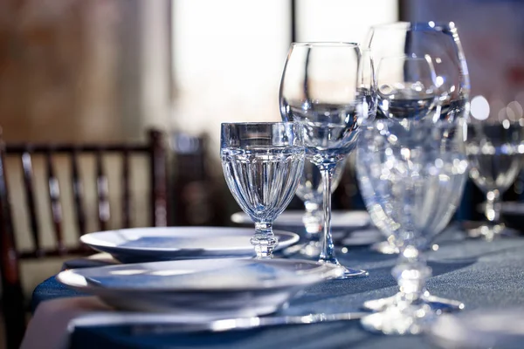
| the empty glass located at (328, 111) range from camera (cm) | 113.1 |
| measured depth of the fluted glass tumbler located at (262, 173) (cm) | 109.3 |
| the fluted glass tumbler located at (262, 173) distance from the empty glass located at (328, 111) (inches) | 3.7 |
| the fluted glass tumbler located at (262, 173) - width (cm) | 7.2 |
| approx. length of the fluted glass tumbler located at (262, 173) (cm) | 12.2 |
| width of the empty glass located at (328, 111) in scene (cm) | 9.0 |
